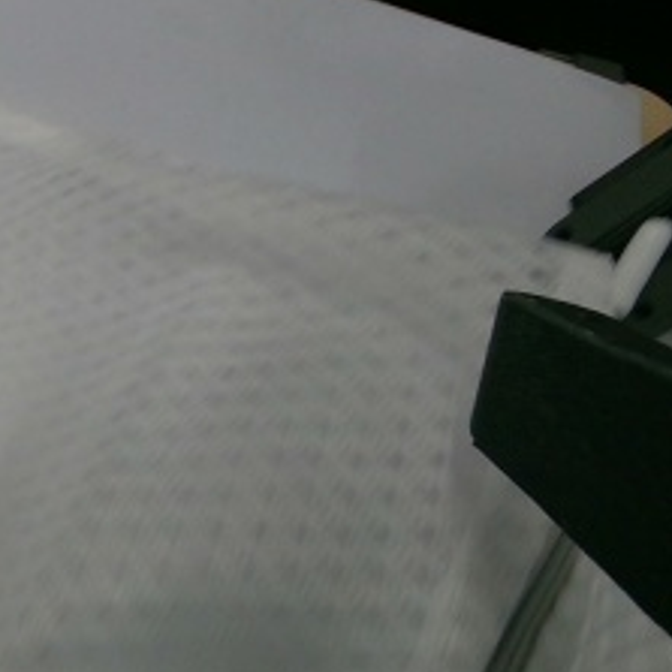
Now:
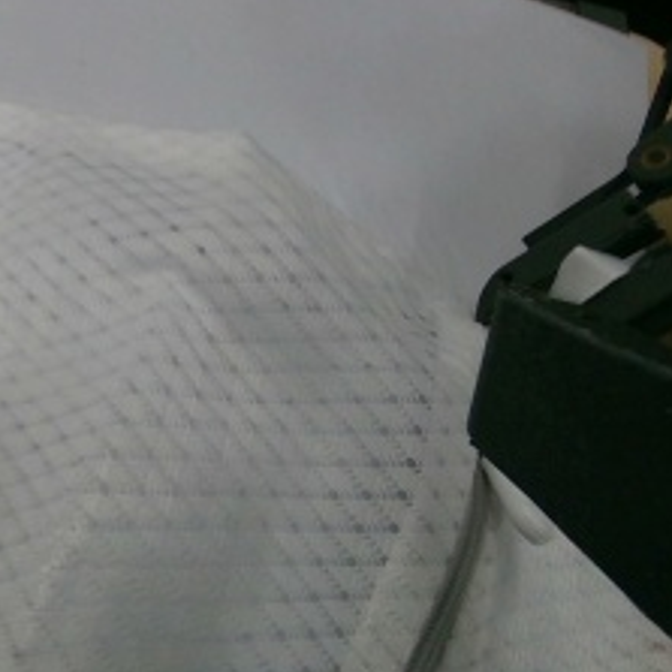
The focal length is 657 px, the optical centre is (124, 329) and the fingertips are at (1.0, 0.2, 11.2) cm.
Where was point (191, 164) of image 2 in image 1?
[205, 179]
